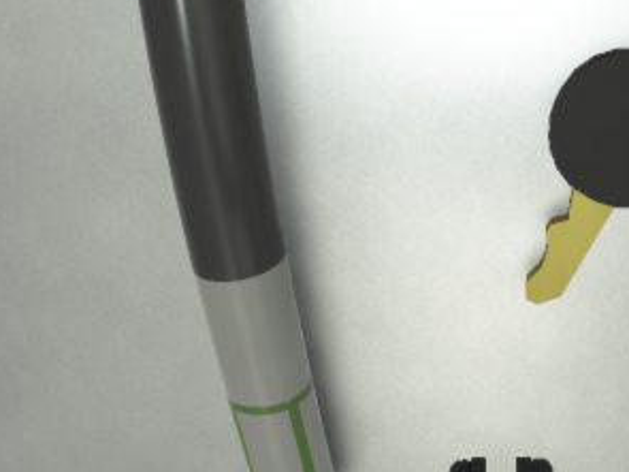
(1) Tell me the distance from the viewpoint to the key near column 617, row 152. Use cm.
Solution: 11.6 centimeters
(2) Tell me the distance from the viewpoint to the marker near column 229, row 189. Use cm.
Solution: 12.2 centimeters
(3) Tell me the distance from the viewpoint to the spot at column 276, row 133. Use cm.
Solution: 13.2 centimeters
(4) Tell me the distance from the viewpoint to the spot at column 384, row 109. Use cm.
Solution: 12.6 centimeters
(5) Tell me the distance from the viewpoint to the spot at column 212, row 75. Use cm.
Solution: 11.5 centimeters
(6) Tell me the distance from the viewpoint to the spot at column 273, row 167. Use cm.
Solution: 13.5 centimeters
